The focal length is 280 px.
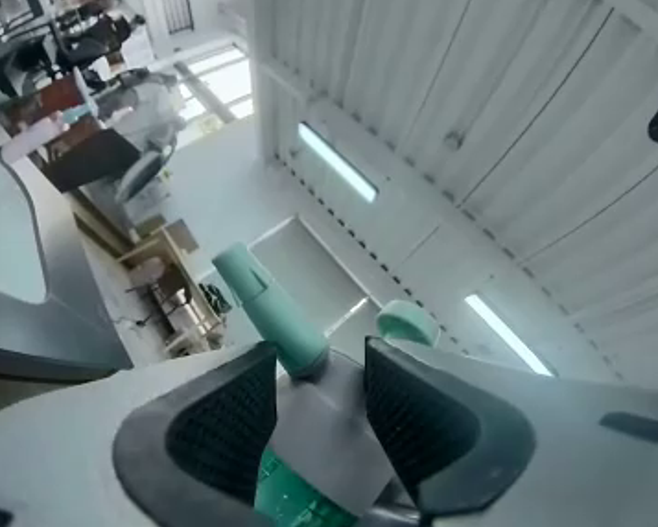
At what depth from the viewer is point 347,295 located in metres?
4.454

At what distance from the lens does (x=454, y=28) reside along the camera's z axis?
4.353 ft

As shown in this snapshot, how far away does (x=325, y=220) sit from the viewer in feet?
15.133

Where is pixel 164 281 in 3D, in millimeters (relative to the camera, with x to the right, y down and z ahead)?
(-2098, 292, 3319)

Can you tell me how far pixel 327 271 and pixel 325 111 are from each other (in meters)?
2.526

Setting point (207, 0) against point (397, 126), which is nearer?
point (397, 126)

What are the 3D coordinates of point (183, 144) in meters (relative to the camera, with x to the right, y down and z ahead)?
(-2.749, -2.149, 4.501)

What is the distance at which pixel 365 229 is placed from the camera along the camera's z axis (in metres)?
4.027

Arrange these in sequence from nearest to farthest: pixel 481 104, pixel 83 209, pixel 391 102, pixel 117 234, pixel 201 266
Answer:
pixel 481 104
pixel 391 102
pixel 83 209
pixel 117 234
pixel 201 266

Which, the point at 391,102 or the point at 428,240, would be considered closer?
the point at 391,102

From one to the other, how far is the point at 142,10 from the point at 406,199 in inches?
309.01

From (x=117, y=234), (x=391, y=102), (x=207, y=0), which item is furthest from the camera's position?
(x=207, y=0)

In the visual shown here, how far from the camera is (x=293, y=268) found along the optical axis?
4447mm

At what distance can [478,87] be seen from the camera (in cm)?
151.8

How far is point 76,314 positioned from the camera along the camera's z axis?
39.3 centimetres

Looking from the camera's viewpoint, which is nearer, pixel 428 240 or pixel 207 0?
pixel 428 240

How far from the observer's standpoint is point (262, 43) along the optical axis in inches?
102.86

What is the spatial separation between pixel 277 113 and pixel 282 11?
1630mm

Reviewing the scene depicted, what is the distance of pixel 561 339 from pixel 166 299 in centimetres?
441.1

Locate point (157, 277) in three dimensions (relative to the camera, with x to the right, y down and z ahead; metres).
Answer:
(-2.239, 0.255, 3.357)

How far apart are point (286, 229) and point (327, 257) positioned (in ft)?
2.690

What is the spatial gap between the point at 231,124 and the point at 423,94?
13.612 feet

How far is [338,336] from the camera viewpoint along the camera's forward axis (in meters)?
4.257
